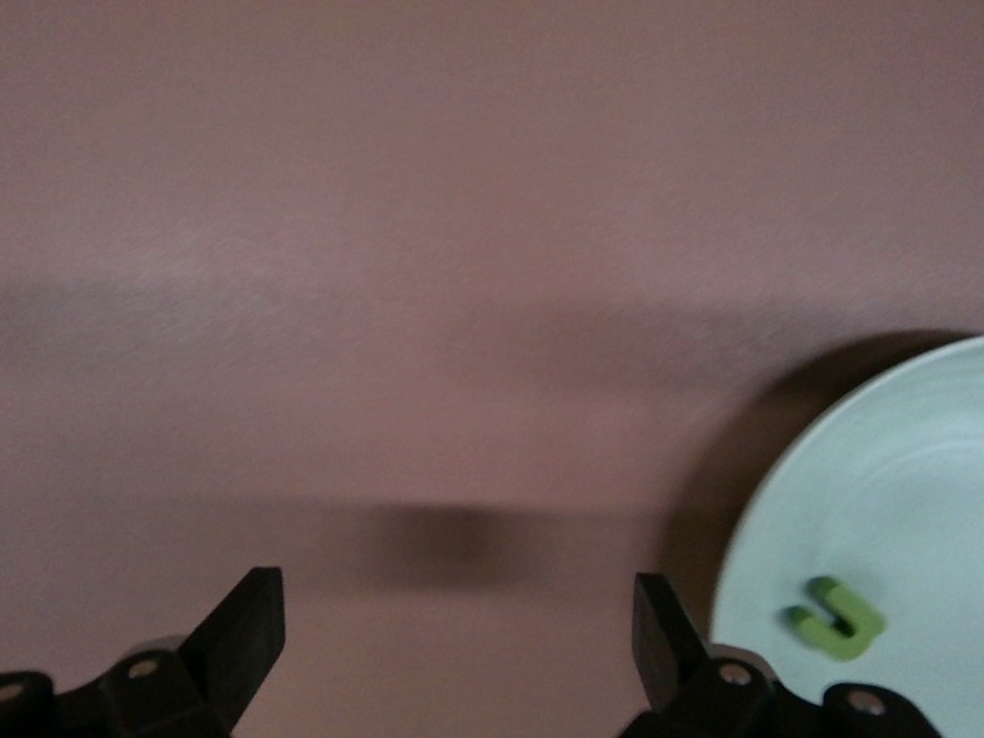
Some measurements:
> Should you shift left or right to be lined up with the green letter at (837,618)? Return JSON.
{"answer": "right"}
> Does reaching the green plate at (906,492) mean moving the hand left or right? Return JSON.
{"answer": "right"}
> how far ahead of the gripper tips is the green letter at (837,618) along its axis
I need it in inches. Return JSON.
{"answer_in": 1.6}
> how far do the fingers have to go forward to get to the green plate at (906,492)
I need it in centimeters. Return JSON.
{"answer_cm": 4.4}
